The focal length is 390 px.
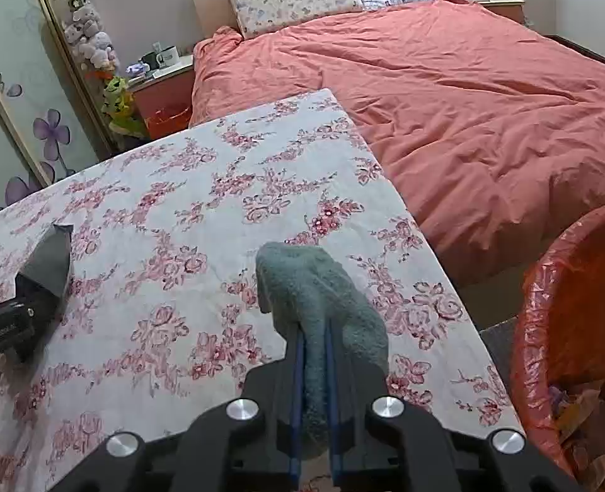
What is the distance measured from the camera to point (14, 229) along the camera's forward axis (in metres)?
0.383

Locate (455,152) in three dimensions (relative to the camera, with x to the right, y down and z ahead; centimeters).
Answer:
(29.5, -18.0, 69.2)

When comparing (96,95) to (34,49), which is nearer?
(34,49)

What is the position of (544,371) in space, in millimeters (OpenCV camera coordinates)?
(118, 62, 156)

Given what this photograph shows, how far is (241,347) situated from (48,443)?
0.139 meters

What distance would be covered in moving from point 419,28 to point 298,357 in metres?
1.736

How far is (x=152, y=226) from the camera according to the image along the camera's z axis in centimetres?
30.3

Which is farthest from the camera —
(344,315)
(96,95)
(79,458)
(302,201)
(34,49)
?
(96,95)

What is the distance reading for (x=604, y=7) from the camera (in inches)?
66.06

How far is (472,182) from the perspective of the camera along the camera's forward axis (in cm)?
62.7

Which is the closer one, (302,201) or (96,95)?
(302,201)

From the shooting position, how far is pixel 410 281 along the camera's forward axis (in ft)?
0.680

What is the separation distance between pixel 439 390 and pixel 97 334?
0.693 ft

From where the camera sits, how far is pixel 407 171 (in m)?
0.686

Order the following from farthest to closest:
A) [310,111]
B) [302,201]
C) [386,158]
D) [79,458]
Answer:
1. [386,158]
2. [310,111]
3. [302,201]
4. [79,458]

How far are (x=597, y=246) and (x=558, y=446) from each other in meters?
0.155

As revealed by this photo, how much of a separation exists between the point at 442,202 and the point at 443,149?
0.160 metres

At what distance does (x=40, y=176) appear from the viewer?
1.564 m

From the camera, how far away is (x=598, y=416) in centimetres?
29.6

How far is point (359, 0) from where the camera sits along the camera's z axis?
1797 millimetres

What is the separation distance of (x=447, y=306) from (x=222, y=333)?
12.3 centimetres

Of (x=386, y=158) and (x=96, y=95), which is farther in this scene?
(x=96, y=95)

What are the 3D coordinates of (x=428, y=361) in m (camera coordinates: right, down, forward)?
(0.059, 0.055, 0.171)
